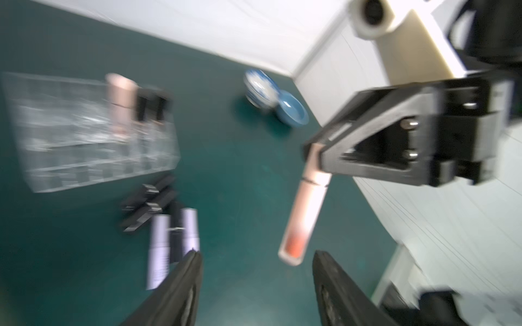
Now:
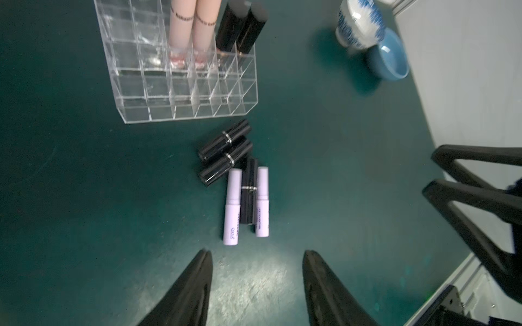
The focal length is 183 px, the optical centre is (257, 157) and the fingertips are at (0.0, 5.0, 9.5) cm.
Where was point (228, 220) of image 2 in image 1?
[152, 263]
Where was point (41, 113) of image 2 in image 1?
out of view
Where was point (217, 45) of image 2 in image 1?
[138, 120]
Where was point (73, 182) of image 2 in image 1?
out of view
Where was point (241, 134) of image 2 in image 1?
[166, 185]
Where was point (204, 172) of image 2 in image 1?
[125, 223]
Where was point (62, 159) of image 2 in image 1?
out of view
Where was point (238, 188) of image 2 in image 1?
[163, 231]
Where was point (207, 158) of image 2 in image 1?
[129, 210]
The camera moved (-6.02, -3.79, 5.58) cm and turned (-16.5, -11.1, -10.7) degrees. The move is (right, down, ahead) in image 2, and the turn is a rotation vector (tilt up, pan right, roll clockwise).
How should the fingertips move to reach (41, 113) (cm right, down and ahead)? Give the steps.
Match in image 1: out of view, so can't triangulate
Estimated depth ≈ 16.2 cm
Right of the camera ≈ -19.3 cm
Down from the camera ≈ -3.7 cm
Offset = (right, down, depth) − fingertips = (-19.3, -3.7, 16.2) − (0.0, 5.0, 9.5) = (-19.3, -8.7, 6.7) cm
Would the fingertips close on that exact spot? no
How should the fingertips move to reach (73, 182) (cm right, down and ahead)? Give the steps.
Match in image 1: out of view, so can't triangulate
Estimated depth ≈ 16.4 cm
Right of the camera ≈ -16.6 cm
Down from the camera ≈ 2.1 cm
Offset = (right, down, depth) − fingertips = (-16.6, 2.1, 16.4) − (0.0, 5.0, 9.5) = (-16.6, -2.9, 6.9) cm
Would the fingertips close on that exact spot? no
